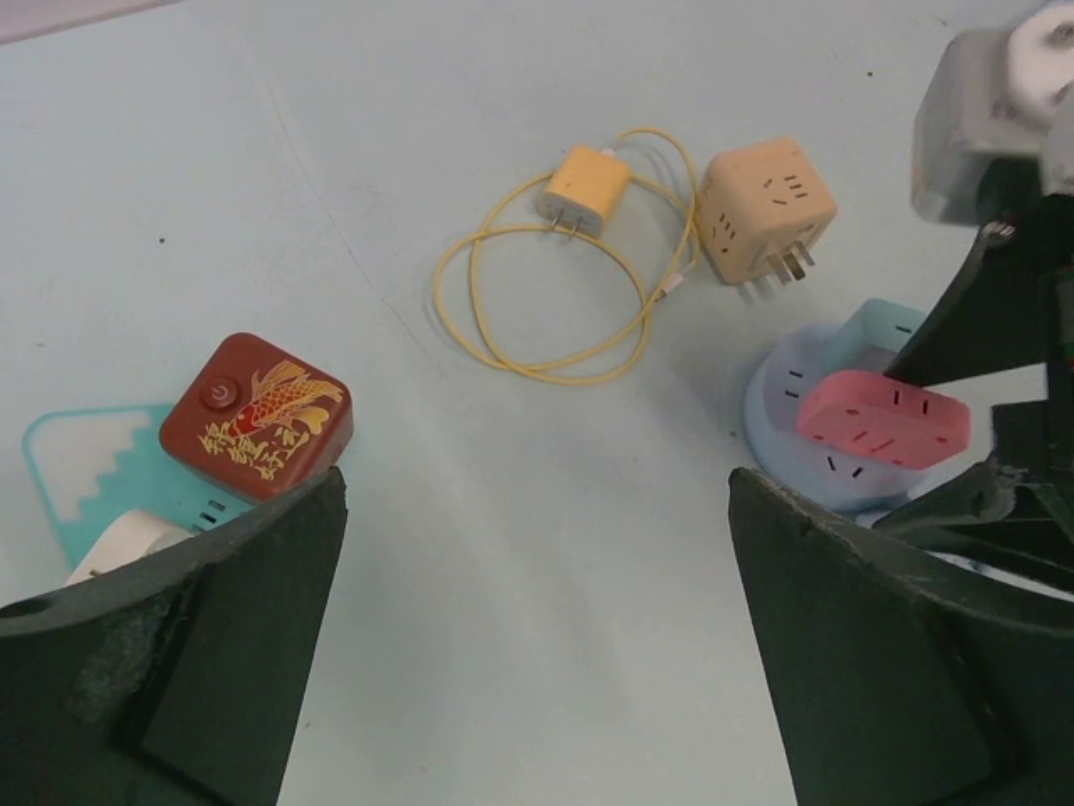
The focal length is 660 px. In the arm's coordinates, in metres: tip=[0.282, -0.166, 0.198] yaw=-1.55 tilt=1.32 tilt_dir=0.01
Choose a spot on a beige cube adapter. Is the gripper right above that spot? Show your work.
Beige cube adapter: pixel (766, 205)
Going straight down, the gripper lands at: (514, 607)
Offset right in the image ≈ 0.131 m
Offset up in the image ≈ 0.202 m
Image right, in the arm's axes = (cos(yaw), sin(yaw)) = (cos(-1.55), sin(-1.55)) = (0.021, -1.000)
Image up, in the arm's axes = (-sin(yaw), cos(yaw)) = (1.000, 0.021)
Move = offset right × image right + offset up × image up = 0.131 × (0.021, -1.000) + 0.202 × (1.000, 0.021) = (0.205, -0.127) m
Target = tip + move = (0.282, -0.166) + (0.205, -0.127) = (0.487, -0.293) m
Length of the move = √(0.205² + (-0.127)²) = 0.241 m
Lined up (within 0.02 m)? 0.241 ≥ 0.02, so no
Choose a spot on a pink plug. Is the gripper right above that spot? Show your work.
Pink plug: pixel (860, 412)
Going straight down, the gripper lands at: (514, 607)
Offset right in the image ≈ 0.149 m
Offset up in the image ≈ 0.072 m
Image right, in the arm's axes = (cos(yaw), sin(yaw)) = (cos(-1.55), sin(-1.55)) = (0.021, -1.000)
Image up, in the arm's axes = (-sin(yaw), cos(yaw)) = (1.000, 0.021)
Move = offset right × image right + offset up × image up = 0.149 × (0.021, -1.000) + 0.072 × (1.000, 0.021) = (0.075, -0.147) m
Target = tip + move = (0.282, -0.166) + (0.075, -0.147) = (0.357, -0.313) m
Length of the move = √(0.075² + (-0.147)²) = 0.165 m
Lined up (within 0.02 m)? 0.165 ≥ 0.02, so no
